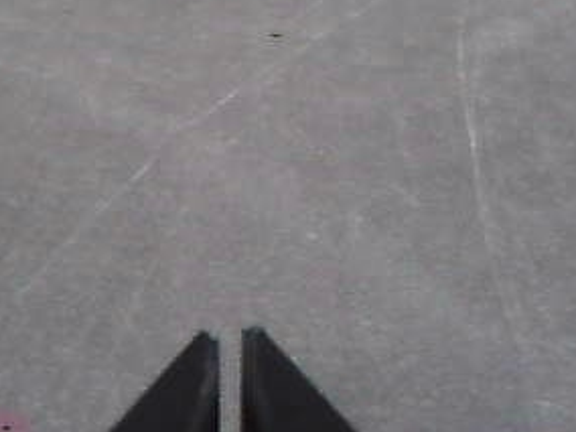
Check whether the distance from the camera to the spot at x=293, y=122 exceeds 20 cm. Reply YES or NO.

YES

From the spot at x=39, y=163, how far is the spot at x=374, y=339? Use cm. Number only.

14

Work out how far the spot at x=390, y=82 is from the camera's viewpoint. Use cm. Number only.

42

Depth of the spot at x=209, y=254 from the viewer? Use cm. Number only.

31

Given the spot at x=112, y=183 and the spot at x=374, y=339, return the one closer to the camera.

spot at x=374, y=339

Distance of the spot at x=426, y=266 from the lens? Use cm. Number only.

32

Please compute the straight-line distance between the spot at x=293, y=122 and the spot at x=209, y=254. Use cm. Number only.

9

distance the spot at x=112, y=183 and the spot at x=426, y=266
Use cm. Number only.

12

